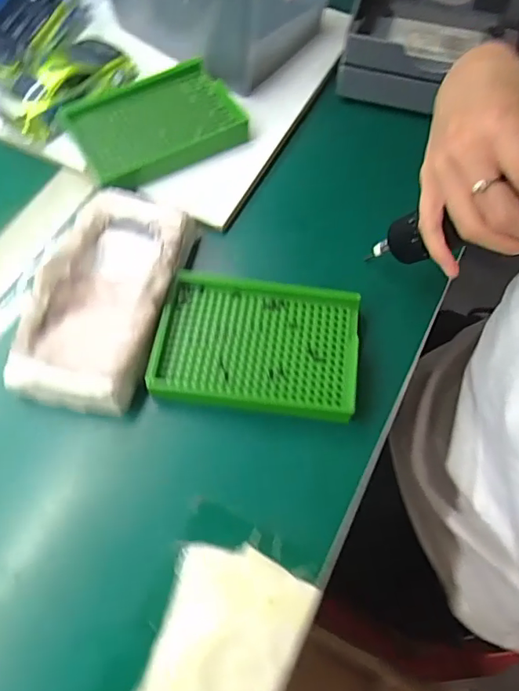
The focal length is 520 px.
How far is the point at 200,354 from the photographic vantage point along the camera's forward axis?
36.5cm

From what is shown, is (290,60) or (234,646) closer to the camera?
(234,646)

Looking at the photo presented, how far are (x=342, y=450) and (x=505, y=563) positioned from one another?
0.171m

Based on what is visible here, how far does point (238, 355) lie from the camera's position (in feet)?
1.197

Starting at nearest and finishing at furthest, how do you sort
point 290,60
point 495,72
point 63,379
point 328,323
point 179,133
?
point 495,72, point 63,379, point 328,323, point 179,133, point 290,60

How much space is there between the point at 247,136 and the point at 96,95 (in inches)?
5.35

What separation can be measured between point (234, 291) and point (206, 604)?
8.15 inches

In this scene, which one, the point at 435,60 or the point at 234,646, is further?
the point at 435,60

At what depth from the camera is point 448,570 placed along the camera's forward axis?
0.460 m

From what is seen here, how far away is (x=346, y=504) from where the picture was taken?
0.335 metres

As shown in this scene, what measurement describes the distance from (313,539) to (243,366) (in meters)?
0.121

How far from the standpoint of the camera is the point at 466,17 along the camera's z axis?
475mm

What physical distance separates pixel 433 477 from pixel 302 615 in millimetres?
198

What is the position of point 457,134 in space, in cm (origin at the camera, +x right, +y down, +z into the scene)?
(10.7, -11.4, 28.3)

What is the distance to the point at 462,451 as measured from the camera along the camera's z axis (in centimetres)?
41.9

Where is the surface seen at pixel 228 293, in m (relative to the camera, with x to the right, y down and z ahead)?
(-0.023, -0.038, 0.385)

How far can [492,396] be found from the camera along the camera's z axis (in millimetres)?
361

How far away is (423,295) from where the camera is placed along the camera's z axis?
1.293 ft

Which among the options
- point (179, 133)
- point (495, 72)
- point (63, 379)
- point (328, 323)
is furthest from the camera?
point (179, 133)

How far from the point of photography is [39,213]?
16.92 inches

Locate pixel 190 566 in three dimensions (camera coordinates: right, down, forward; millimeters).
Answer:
(-41, 132, 314)

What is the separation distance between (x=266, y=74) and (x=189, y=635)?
465 mm

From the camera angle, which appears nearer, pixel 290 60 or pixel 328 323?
pixel 328 323
